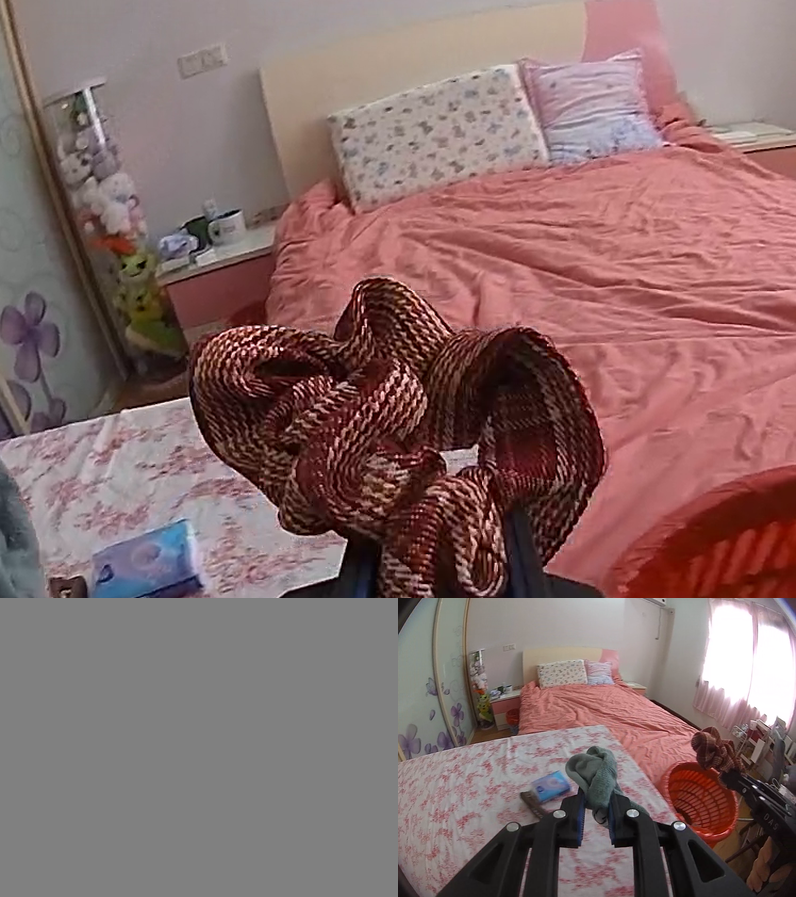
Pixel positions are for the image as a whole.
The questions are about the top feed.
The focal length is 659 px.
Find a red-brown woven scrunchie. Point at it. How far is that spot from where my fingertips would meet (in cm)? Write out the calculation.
Where the fingertips would meet: at (447, 551), depth ~ 12.9 cm
Red-brown woven scrunchie: at (403, 444), depth ~ 11.8 cm
Ahead = object depth - fingertip depth = 11.8 - 12.9 = -1.1 cm
Right of the fingertips ~ -0.8 cm
Down from the fingertips ~ -2.3 cm
Total distance = sqrt(ahead**2 + right**2 + down**2) = sqrt((-1.1)**2 + (-0.8)**2 + (-2.3)**2) = 2.7 cm
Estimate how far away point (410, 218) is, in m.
1.850
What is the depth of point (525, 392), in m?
0.125
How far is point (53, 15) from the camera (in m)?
1.864
